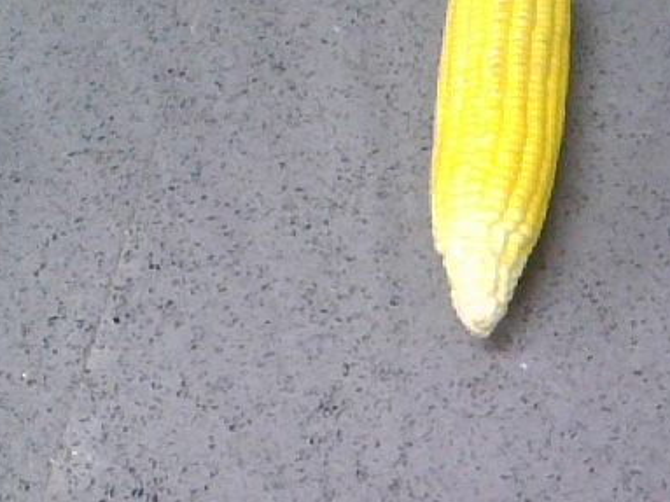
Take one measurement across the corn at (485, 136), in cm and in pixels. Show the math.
Physical size ≈ 4.5 cm
Edge pixels: (435, 133), (562, 142)
Size in the image = √((562 - 435)² + (142 - 133)²) = 127 px
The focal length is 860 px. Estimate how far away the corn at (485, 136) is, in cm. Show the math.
Distance = focal length × physical size / size in the image = 860 × 4.5 / 127 = 30.5 cm
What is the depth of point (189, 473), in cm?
27.3
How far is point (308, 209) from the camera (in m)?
0.33
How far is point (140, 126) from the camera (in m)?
0.35
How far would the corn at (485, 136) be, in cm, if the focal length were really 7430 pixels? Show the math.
Distance = focal length × physical size / size in the image = 7430 × 4.5 / 127 = 263.3 cm
